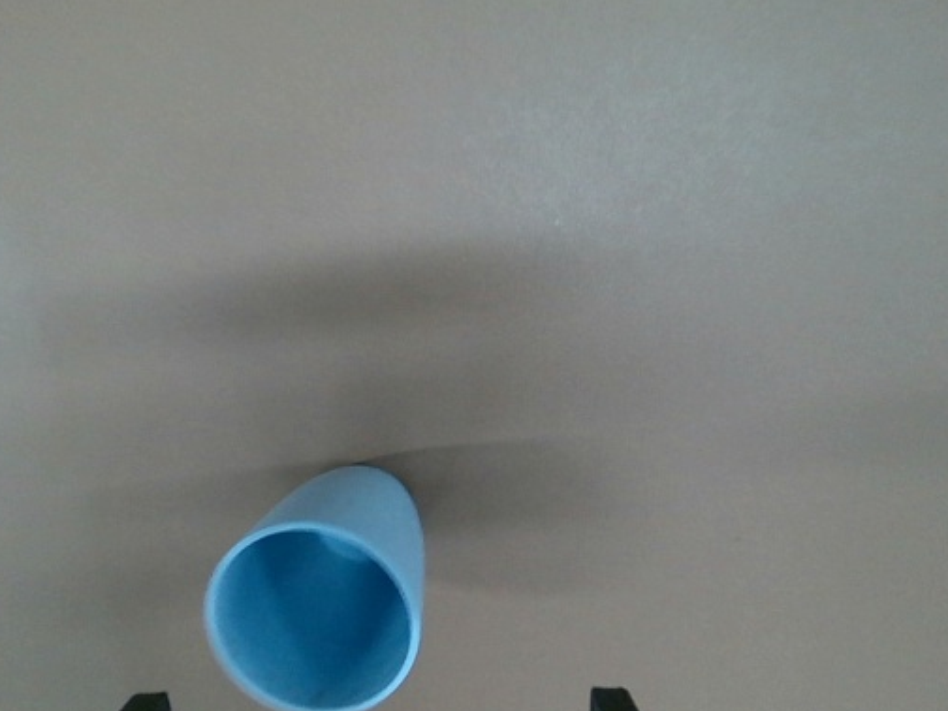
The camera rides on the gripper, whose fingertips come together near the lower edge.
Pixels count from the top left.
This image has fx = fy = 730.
Q1. Quick one: lateral offset from the jaws to the cup?
A1. About 0.040 m left.

Q2. At what distance from the camera does the cup appear?
A2. Estimated at 0.333 m.

